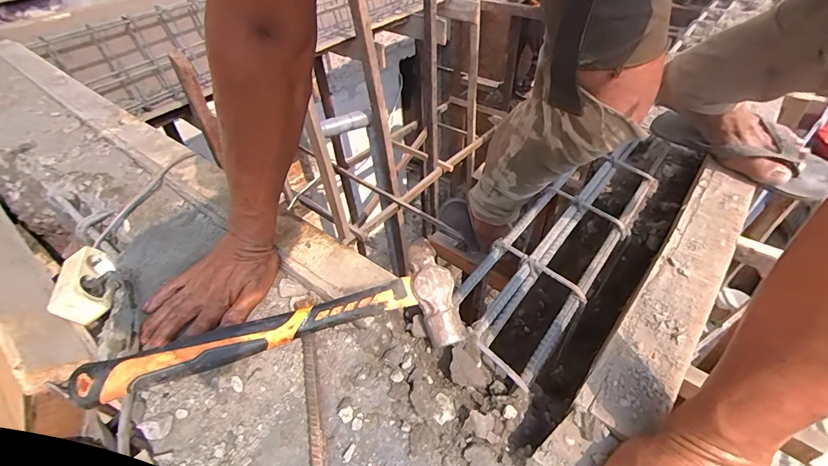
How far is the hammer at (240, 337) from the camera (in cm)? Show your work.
Edges: (82, 407), (449, 271)
Actual size across the line of sight: about 39.0 cm
Size in pixels = sqrt((449 - 82)^2 + (407 - 271)^2) = 391 px
Focal length: about 380 px
Depth = focal length * actual size / size in pixels = 380 * 39.0 / 391 = 37.9 cm
